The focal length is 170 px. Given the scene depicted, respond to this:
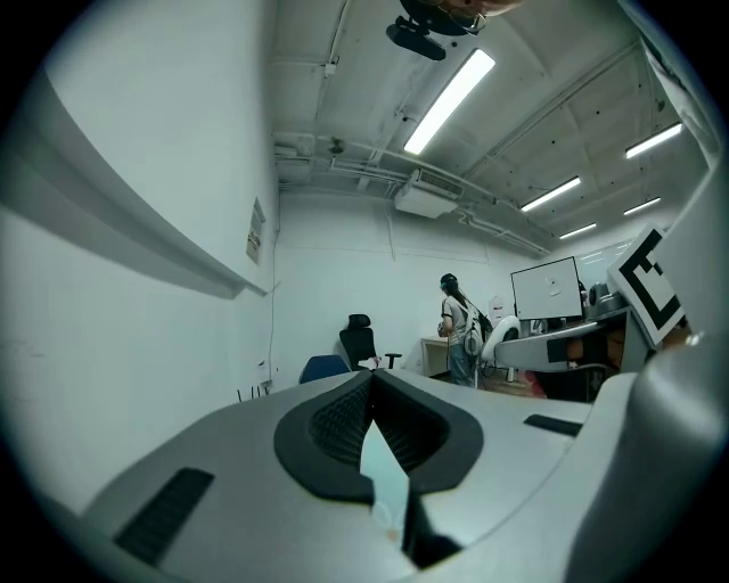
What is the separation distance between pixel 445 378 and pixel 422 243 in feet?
7.236

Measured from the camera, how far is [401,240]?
2.658 meters

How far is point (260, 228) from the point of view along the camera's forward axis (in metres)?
1.533

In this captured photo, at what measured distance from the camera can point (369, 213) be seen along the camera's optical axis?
2.541 meters

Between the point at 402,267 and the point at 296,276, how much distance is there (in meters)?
1.526

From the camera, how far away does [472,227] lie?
341.1 centimetres

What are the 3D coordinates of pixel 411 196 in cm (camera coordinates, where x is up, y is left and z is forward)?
(130.3, -64.0, 222.4)

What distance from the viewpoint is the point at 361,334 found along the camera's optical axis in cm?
210.6

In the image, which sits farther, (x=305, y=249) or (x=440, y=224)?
(x=440, y=224)

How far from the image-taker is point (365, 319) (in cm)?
212.3

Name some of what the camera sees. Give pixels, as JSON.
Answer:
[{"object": "tablecloth", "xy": [381, 473]}]

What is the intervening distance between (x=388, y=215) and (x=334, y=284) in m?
1.425

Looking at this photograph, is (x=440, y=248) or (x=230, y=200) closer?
(x=230, y=200)

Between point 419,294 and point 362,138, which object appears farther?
point 419,294

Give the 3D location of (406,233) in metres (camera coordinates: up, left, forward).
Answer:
(0.894, -0.650, 2.713)

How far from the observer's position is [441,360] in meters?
2.509

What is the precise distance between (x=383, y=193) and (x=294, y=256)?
171.3 cm

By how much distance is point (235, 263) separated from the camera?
940mm
